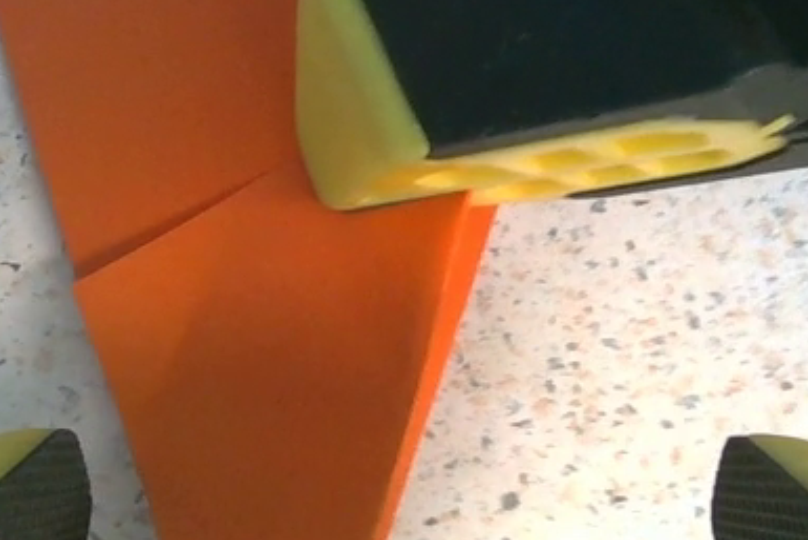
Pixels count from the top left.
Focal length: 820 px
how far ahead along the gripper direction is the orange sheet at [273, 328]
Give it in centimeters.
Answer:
4.0 centimeters.
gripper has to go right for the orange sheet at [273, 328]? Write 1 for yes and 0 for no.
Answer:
0
